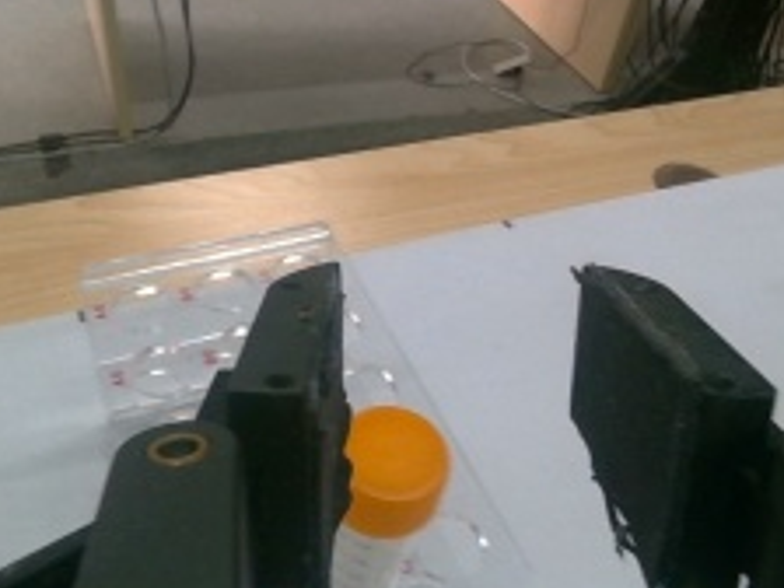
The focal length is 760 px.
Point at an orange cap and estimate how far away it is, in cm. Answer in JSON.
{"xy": [397, 446], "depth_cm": 13.0}
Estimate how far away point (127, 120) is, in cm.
154.1
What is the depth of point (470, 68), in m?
1.95
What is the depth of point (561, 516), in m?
0.26
